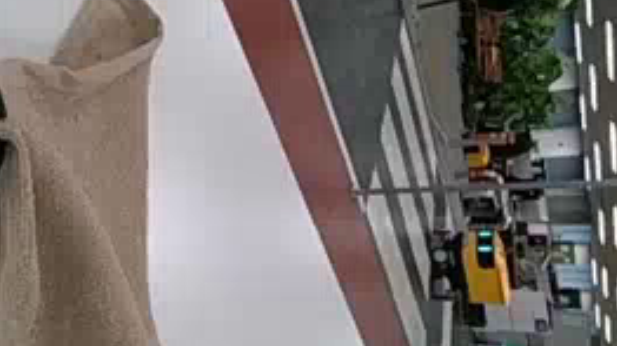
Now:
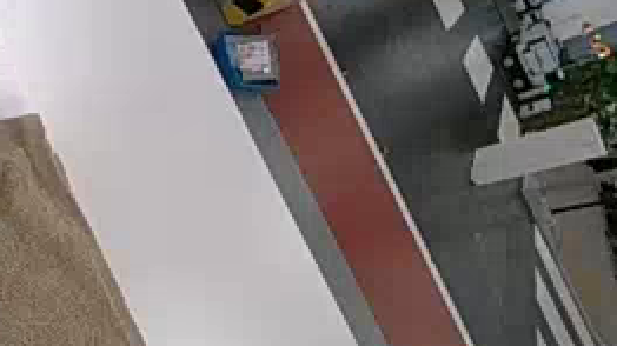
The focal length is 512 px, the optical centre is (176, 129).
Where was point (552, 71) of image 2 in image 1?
out of view
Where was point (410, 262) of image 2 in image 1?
[291, 41]
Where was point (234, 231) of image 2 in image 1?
out of view
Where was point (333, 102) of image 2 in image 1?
out of view
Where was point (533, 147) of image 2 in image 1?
out of view
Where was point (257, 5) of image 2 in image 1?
out of view
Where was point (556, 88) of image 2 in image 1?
out of view
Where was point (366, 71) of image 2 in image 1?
out of view
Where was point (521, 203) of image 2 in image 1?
out of view
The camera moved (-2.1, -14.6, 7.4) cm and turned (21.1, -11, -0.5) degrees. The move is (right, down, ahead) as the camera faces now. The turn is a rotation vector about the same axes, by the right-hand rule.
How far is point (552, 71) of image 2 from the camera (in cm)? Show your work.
In image 1: out of view, so can't triangulate
Depth: about 765.3 cm
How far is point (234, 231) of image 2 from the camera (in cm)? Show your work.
In image 1: out of view, so can't triangulate
Depth: about 36.8 cm
